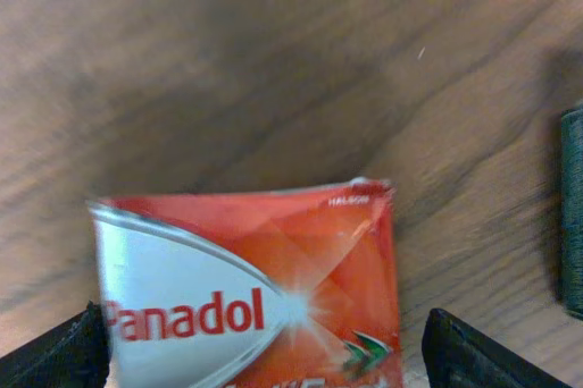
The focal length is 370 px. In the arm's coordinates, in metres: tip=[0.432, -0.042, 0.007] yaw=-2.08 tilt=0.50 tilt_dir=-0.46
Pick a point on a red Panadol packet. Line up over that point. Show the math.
Red Panadol packet: at (249, 277)
Where the gripper would land: (266, 337)
Offset right in the picture ≈ -0.003 m
Offset up in the picture ≈ 0.017 m
Picture right, in the arm's axes = (cos(yaw), sin(yaw)) = (cos(-2.08), sin(-2.08)) = (-0.487, -0.873)
Picture up, in the arm's axes = (-sin(yaw), cos(yaw)) = (0.873, -0.487)
Move = offset right × picture right + offset up × picture up = -0.003 × (-0.487, -0.873) + 0.017 × (0.873, -0.487) = (0.016, -0.006) m
Target = tip + move = (0.432, -0.042) + (0.016, -0.006) = (0.448, -0.048) m
Length of the move = √(0.016² + (-0.006)²) = 0.017 m
Lined up before moving (within 0.02 m)? 0.017 < 0.02, so yes
